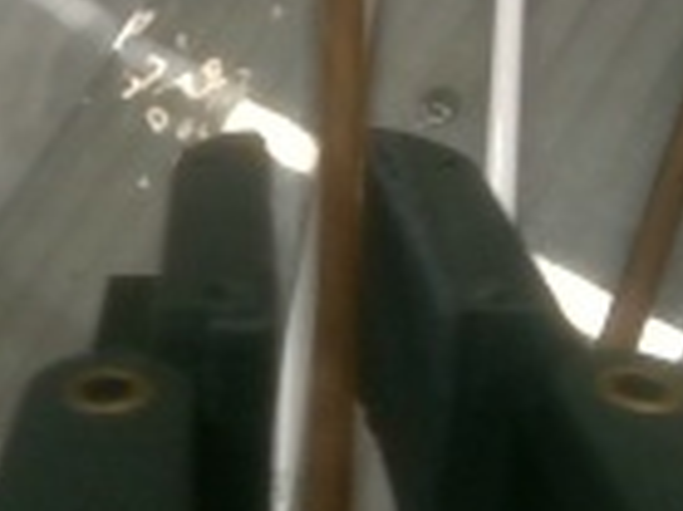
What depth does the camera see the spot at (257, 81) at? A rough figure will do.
About 23 centimetres.
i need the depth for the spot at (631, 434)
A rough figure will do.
About 7 centimetres.
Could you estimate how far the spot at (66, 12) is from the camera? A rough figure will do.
About 22 centimetres.
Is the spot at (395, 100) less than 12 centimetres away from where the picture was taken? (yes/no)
No.
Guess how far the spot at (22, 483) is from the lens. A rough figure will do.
About 6 centimetres.
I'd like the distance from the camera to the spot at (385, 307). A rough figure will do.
About 9 centimetres.
